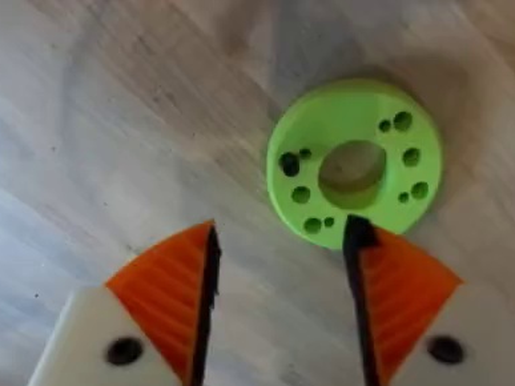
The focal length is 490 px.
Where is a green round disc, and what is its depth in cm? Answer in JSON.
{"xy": [357, 111], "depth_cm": 22.8}
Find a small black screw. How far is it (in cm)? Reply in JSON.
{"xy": [124, 353], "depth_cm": 14.7}
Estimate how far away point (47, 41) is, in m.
0.229
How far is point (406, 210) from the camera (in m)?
0.252
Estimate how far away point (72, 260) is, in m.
0.286
